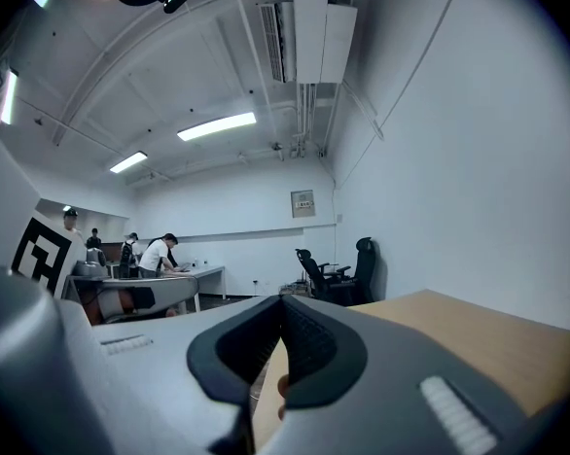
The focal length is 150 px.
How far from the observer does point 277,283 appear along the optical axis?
9.508ft

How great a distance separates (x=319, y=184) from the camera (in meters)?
2.90

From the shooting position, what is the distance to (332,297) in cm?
156.6

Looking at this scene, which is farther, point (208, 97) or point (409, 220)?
point (208, 97)

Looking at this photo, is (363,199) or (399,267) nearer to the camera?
(399,267)

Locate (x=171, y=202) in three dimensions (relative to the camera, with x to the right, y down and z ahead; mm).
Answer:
(-2929, -631, 3221)

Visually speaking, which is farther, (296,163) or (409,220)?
(296,163)

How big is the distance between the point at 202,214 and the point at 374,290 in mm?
3497

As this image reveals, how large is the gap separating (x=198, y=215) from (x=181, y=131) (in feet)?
6.33

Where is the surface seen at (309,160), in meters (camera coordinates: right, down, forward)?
(0.532, -1.423, 2.959)

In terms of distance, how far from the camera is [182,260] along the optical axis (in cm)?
315.5

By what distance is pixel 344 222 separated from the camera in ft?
8.10

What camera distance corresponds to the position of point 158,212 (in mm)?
3255

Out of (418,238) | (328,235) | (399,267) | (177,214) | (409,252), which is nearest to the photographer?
(418,238)

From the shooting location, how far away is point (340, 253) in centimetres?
266.9

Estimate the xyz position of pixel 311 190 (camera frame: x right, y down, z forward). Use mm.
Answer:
(543, -759, 2905)

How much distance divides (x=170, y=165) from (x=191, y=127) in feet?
6.60

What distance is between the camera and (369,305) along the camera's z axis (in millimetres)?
755

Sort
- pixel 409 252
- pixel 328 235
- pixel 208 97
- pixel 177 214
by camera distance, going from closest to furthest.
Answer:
pixel 409 252 < pixel 208 97 < pixel 328 235 < pixel 177 214

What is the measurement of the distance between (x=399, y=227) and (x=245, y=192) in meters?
2.77

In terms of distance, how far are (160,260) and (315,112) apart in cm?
365.4

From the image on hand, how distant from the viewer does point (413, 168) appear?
80.0 cm

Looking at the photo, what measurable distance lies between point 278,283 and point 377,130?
2897 millimetres
